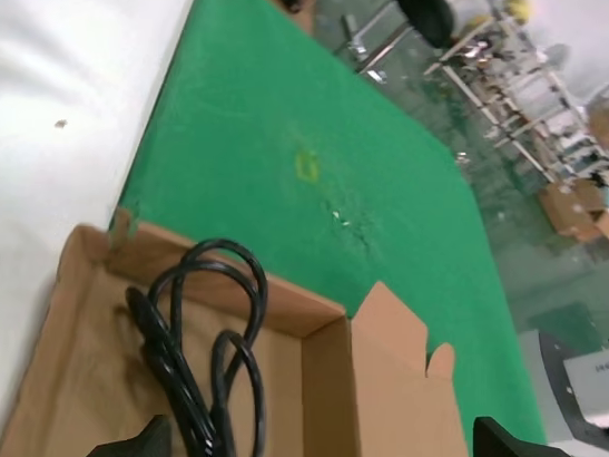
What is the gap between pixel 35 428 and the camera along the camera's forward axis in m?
0.194

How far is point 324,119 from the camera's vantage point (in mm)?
588

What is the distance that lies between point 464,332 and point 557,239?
14.485 ft

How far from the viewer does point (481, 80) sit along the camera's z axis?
4.521m

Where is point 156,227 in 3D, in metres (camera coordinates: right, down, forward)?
(-0.088, 0.000, 0.257)

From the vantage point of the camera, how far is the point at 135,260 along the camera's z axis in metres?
0.269

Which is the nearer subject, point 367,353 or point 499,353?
point 367,353

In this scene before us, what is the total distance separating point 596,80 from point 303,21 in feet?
14.096

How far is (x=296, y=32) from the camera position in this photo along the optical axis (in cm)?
66.0

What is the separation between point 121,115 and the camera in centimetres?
36.2

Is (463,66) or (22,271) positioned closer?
(22,271)

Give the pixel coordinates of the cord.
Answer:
(199, 346)

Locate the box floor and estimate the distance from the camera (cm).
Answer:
(77, 367), 23.7 cm

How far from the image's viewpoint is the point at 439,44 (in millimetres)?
2105

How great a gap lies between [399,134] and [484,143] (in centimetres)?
404.9

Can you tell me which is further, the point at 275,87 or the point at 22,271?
the point at 275,87

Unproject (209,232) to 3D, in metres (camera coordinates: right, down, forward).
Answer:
(-0.078, 0.003, 0.356)

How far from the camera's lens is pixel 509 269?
322.4cm

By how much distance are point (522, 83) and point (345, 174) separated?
467.3cm
